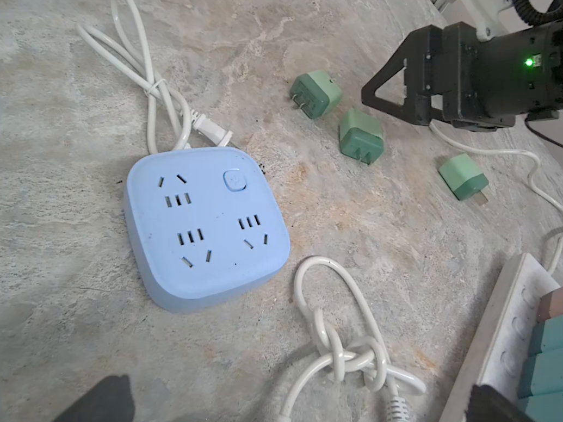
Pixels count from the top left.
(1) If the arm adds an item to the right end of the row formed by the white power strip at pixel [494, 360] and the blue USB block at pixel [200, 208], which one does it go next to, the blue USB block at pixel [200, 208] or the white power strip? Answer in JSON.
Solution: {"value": "the white power strip"}
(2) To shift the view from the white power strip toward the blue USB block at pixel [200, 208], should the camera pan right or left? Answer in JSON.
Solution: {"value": "left"}
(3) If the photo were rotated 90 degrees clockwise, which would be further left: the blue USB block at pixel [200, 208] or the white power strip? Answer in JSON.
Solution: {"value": "the white power strip"}
